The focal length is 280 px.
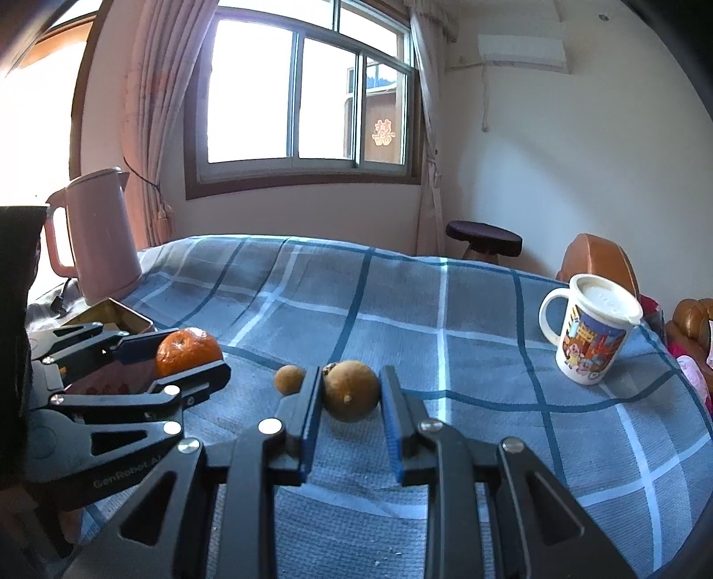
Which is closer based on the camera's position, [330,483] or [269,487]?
[269,487]

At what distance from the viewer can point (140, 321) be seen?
227 millimetres

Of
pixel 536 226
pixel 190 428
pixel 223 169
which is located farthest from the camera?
pixel 536 226

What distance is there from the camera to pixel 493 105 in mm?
1642

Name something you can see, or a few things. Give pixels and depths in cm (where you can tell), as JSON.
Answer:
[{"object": "dark stool", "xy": [483, 238], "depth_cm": 172.6}, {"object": "white cartoon mug", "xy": [588, 329]}, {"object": "pink kettle", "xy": [100, 235]}, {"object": "small brown round fruit", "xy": [351, 391], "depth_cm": 10.6}]

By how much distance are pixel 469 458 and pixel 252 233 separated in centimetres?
140.3

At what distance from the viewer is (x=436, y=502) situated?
0.049 metres

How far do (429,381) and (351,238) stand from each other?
1696 millimetres

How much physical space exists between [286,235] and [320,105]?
2.882 feet

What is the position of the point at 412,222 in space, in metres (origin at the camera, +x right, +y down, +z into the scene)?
(0.571, -0.731, 2.297)

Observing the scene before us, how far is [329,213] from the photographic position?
1622 mm

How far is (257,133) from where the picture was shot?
1185mm

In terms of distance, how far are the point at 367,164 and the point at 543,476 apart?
6.659ft

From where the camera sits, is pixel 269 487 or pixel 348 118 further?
pixel 348 118

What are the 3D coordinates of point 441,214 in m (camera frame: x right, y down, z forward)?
(0.843, -0.821, 2.267)

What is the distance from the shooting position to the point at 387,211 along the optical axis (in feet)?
6.579

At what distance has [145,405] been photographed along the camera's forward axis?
3.49 inches

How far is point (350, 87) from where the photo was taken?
1437mm
